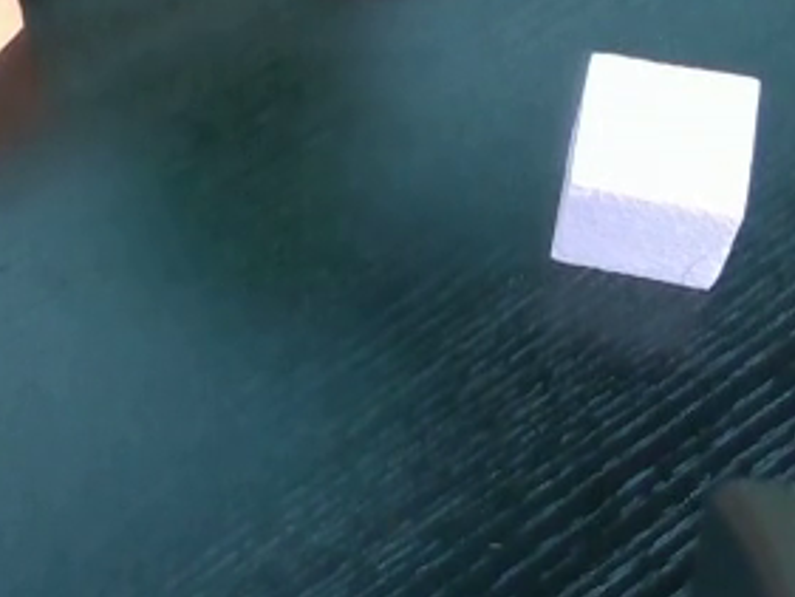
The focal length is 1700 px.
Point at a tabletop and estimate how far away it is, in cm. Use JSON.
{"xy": [106, 544], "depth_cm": 37.1}
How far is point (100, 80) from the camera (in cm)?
43.6
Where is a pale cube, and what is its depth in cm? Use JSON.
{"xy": [654, 168], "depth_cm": 36.9}
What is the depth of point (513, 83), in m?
0.426
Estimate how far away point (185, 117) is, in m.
0.429
